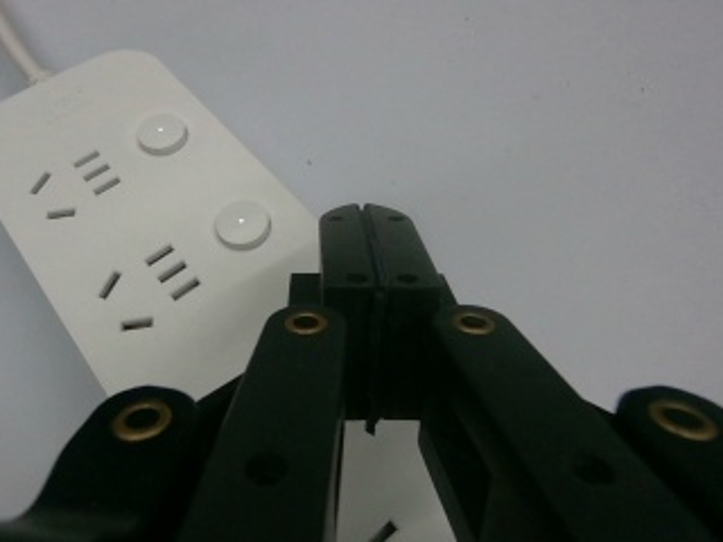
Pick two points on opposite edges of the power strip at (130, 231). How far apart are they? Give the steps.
Physical span ≈ 6.6 cm
Endpoints: (41, 286), (253, 156)
Span in the image = √((253 - 41)² + (286 - 156)²) = 249 px
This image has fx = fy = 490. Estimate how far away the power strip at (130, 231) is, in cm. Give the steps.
Depth = focal length × physical span / span in the image = 490 × 6.6 / 249 = 13.0 cm
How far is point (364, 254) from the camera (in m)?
0.09
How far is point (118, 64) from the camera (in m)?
0.16
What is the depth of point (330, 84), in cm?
20.4
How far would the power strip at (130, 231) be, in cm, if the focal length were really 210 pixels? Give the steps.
Depth = focal length × physical span / span in the image = 210 × 6.6 / 249 = 5.6 cm
